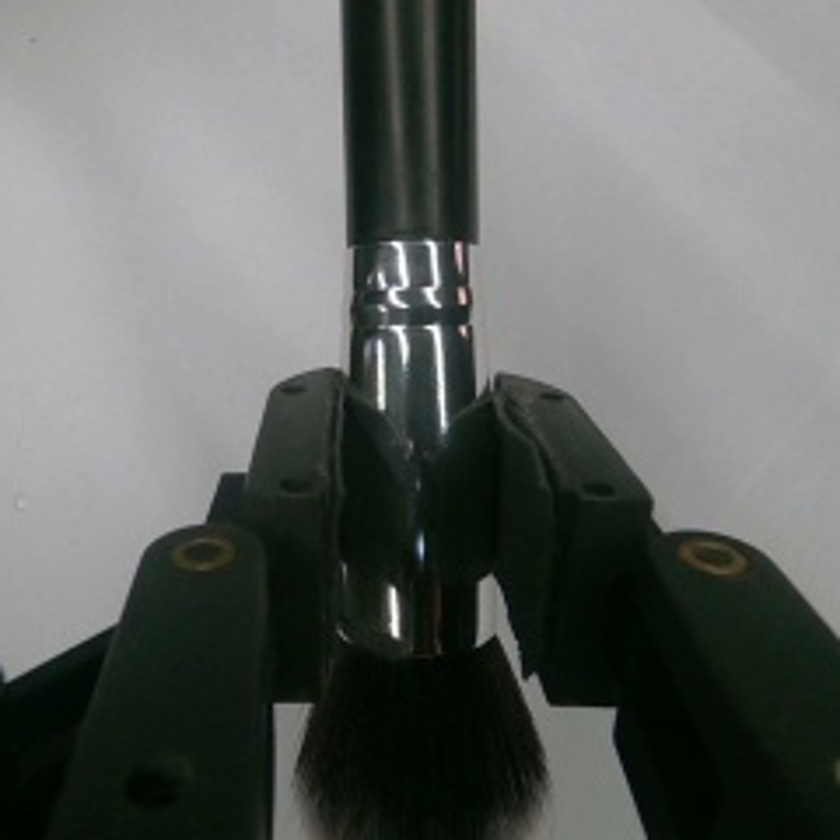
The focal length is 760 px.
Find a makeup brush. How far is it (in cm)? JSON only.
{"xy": [421, 768], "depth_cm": 8.5}
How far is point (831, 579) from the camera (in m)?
0.166
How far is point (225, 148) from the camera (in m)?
0.208
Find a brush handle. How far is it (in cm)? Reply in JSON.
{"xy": [411, 36], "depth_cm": 8.0}
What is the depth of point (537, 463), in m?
0.074
